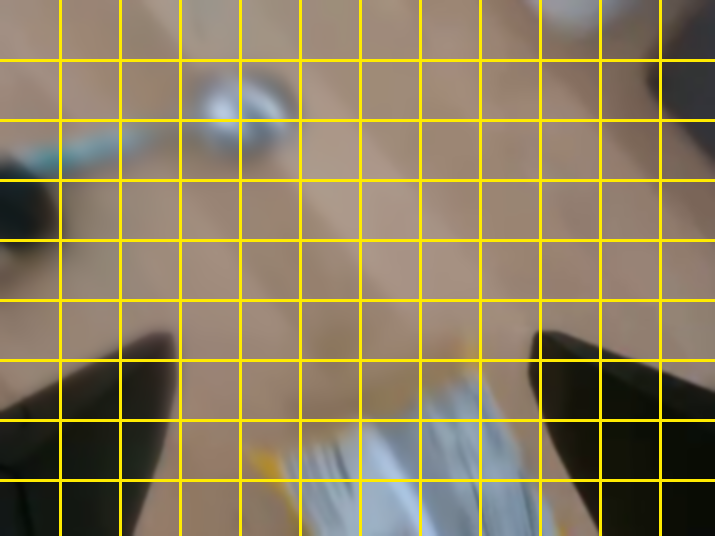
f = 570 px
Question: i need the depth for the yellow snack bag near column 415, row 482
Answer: Approximately 9.4 inches.

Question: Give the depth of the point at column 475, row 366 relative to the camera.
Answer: Approximately 11.3 inches.

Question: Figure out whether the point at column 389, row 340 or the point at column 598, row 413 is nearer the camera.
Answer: The point at column 598, row 413.

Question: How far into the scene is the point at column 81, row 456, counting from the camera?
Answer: Approximately 2.7 inches.

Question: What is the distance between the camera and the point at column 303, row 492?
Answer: Approximately 9.5 inches.

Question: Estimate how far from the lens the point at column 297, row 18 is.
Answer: Approximately 12.1 inches.

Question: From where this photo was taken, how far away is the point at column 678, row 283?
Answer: Approximately 11.6 inches.

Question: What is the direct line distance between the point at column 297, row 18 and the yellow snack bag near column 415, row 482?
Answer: Approximately 9.5 inches.

